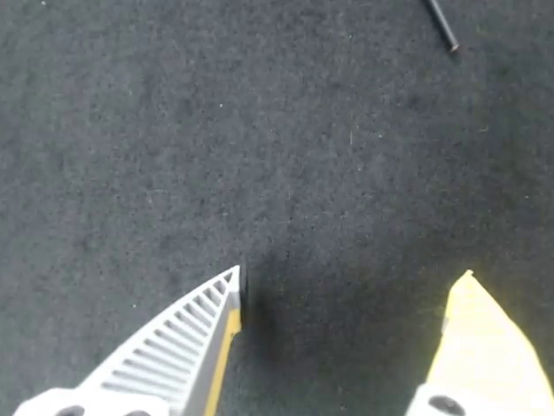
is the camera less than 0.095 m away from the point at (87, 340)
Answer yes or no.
no
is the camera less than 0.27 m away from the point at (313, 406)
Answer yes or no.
yes
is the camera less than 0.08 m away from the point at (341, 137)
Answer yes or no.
no
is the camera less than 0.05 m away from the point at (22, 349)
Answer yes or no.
no
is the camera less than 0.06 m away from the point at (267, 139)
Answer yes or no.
no
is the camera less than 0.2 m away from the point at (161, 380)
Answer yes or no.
yes
